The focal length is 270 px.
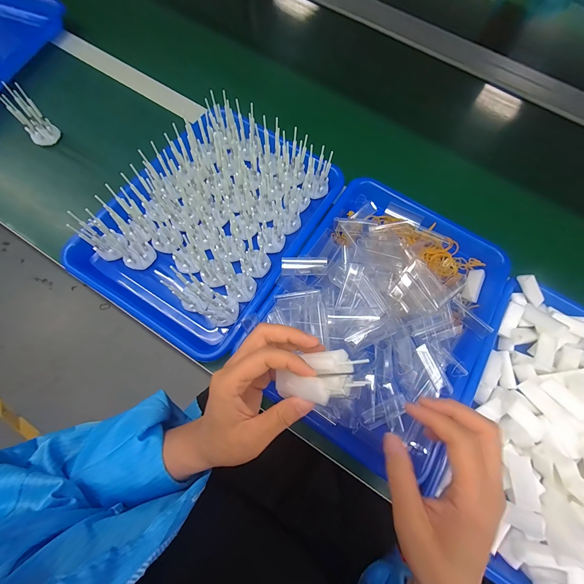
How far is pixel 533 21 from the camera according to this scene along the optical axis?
111.0 cm

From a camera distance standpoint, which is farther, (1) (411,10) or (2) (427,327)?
(1) (411,10)

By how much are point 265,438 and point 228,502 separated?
0.188 meters

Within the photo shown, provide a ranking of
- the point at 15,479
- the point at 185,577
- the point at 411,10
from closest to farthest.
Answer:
the point at 15,479, the point at 185,577, the point at 411,10

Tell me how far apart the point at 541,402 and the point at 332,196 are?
35.9 cm

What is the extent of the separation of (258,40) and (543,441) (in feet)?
5.722

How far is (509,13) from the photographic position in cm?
110.3

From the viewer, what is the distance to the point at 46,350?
1.556m

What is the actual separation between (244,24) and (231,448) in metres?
1.629

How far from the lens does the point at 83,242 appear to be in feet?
1.144

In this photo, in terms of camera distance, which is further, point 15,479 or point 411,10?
point 411,10

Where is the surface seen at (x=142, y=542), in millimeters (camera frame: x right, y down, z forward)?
(-105, 175, 189)

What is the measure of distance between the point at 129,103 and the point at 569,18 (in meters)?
1.616

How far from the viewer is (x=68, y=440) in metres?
0.281

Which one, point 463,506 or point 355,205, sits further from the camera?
point 355,205

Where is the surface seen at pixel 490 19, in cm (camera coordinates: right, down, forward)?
(82.8, -113.7, 112.7)

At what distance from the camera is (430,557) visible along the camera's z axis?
18.0 centimetres

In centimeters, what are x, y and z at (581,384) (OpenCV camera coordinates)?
(32.4, 10.4, 30.4)

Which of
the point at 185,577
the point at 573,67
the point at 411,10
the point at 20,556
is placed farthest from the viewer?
the point at 411,10

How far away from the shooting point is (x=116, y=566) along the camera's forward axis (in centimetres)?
17.2

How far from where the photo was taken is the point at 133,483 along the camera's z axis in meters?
0.236

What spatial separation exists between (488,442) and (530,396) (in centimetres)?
19.1

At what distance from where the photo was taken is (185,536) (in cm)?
29.7
